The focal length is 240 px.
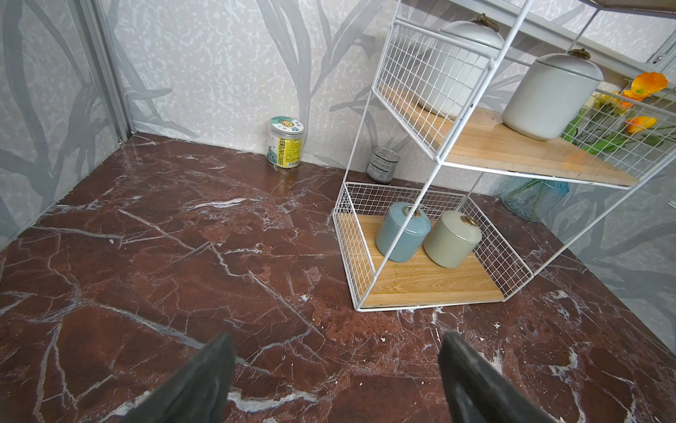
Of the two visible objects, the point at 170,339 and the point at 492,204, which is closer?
the point at 170,339

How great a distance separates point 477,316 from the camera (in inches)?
16.04

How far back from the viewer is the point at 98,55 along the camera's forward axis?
1.423 feet

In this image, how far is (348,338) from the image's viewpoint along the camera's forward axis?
322mm

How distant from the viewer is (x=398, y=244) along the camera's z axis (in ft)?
1.306

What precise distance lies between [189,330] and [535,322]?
0.564m

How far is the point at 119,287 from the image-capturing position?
0.293 metres

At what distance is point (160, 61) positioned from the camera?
18.72 inches

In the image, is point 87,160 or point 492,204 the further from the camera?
point 492,204

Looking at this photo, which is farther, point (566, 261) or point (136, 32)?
point (566, 261)

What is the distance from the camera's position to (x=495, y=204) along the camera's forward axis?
2.412ft

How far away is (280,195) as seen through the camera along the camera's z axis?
49.8 cm

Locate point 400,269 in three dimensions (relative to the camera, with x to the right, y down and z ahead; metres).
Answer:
(0.114, 0.099, 0.420)

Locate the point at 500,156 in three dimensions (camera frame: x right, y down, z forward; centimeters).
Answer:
(16.3, -5.0, 23.5)

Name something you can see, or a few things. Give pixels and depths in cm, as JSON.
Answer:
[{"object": "small can", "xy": [383, 164], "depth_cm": 61.2}]

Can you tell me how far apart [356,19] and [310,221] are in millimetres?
389

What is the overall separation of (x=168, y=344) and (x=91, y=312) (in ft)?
0.309

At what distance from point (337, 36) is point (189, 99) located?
345 mm
